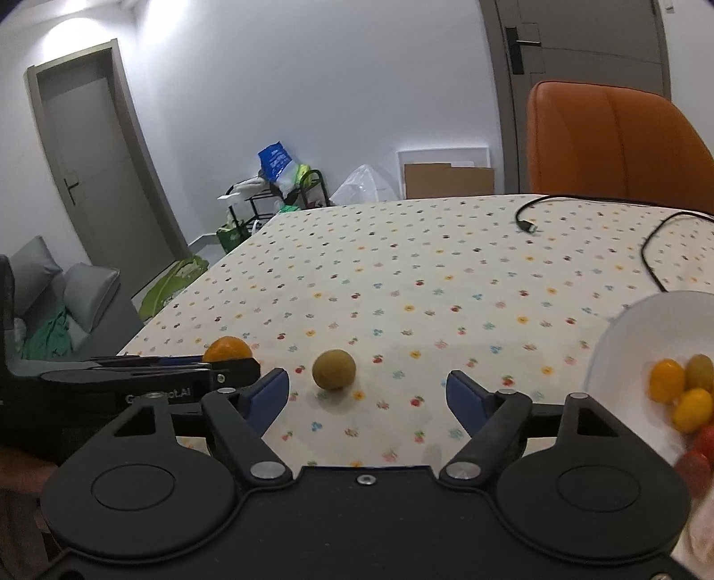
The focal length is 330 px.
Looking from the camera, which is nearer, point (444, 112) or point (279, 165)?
point (444, 112)

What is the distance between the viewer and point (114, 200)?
1.881m

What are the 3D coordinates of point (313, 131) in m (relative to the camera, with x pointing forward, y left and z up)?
(1.670, 0.295, 0.903)

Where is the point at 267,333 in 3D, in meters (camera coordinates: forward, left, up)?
(0.277, 0.084, -0.033)

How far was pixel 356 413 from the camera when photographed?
193 millimetres

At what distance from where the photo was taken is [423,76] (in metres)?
1.293

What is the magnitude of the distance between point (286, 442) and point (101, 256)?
251.0 centimetres

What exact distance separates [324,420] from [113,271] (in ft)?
5.022

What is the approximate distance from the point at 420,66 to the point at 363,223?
1310mm

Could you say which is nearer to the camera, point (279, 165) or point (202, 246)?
point (279, 165)

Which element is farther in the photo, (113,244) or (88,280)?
(113,244)

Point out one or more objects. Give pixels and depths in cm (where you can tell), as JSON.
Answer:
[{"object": "black cable", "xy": [526, 222]}, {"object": "white bowl", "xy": [625, 348], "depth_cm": 14.2}, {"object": "orange chair", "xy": [616, 142], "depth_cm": 41.5}, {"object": "small yellow-green fruit", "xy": [334, 369], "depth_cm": 20.2}]

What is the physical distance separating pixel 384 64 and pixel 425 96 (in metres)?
0.252

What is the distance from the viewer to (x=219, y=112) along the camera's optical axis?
1.772 metres

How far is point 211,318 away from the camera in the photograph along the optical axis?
1.036ft

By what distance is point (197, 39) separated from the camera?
1.452 m

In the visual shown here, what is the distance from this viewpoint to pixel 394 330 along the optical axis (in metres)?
0.247

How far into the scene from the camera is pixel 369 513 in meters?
0.046
